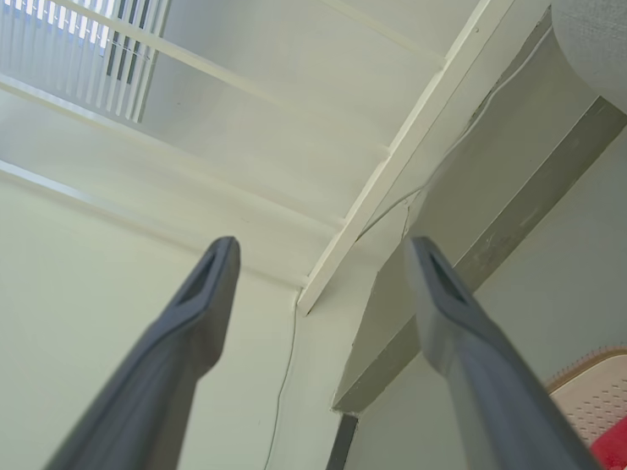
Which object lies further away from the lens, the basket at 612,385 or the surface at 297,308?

That would be the surface at 297,308.

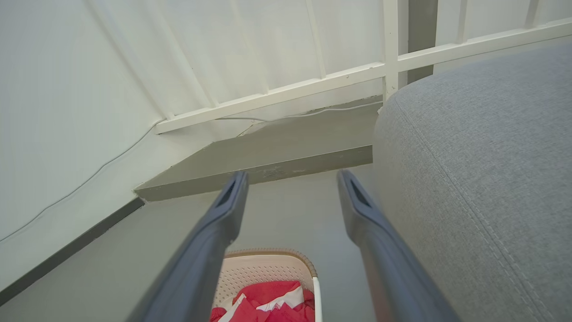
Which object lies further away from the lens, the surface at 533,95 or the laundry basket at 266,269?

That would be the laundry basket at 266,269.

